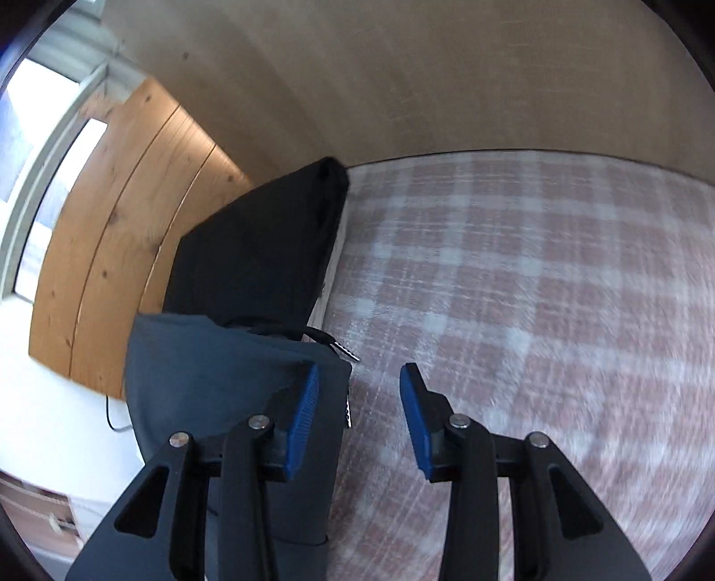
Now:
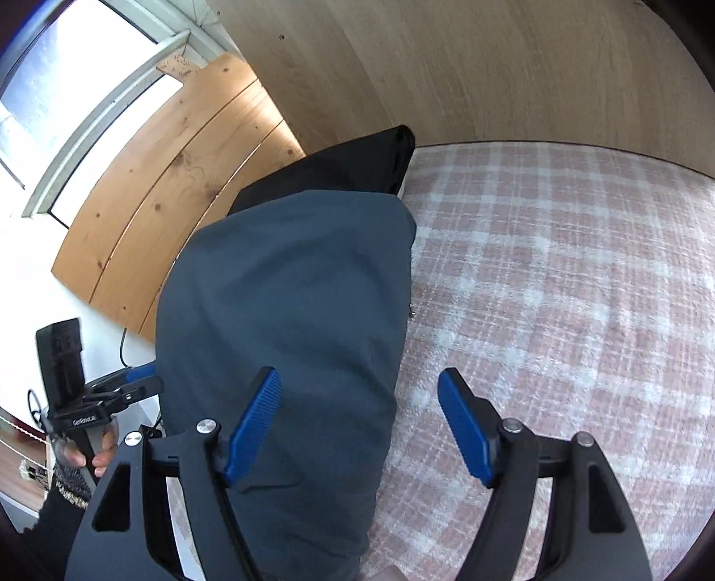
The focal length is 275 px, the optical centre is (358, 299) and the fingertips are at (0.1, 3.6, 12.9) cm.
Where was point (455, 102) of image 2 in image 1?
[401, 104]
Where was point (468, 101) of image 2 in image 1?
[420, 101]
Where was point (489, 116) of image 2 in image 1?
[451, 118]
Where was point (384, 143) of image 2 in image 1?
[302, 191]
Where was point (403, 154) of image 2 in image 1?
[333, 196]
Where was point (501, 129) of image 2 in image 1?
[469, 134]
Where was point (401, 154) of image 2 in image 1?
[329, 199]
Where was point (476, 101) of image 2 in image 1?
[430, 100]
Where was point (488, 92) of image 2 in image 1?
[446, 85]
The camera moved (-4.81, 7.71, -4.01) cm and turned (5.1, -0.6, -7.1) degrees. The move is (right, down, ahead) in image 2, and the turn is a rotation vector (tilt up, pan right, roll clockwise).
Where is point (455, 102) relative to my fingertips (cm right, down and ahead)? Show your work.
Same point in image 1: (401, 104)
Lens distortion: too large to triangulate
Depth ≈ 21.0 cm
Right of the camera ≈ 9.7 cm
Down from the camera ≈ -19.7 cm
From the fingertips = (right, down, depth) - fingertips = (9.7, -19.7, 21.0) - (0.1, 3.6, 12.9) = (9.6, -23.3, 8.1) cm
Would closing now pinch that exact spot? no
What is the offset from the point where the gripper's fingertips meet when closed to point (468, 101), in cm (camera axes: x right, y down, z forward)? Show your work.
Same point in image 1: (420, 101)
Lens distortion: too large to triangulate
Depth ≈ 20.1 cm
Right of the camera ≈ 10.9 cm
Down from the camera ≈ -19.4 cm
From the fingertips = (right, down, depth) - fingertips = (10.9, -19.4, 20.1) - (0.1, 3.6, 12.9) = (10.8, -23.0, 7.2) cm
Would closing now pinch that exact spot? no
